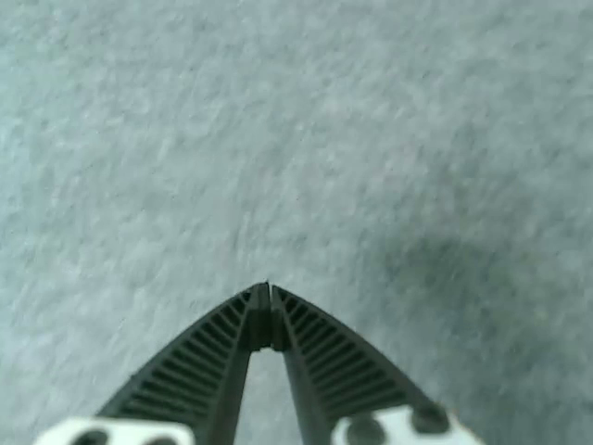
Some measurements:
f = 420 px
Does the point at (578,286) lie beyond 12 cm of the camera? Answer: yes
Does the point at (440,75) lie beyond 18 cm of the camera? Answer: yes
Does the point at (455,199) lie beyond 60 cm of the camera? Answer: no
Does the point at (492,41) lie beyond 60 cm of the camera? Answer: no
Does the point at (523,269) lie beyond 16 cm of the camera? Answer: yes
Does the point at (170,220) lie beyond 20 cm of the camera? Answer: yes
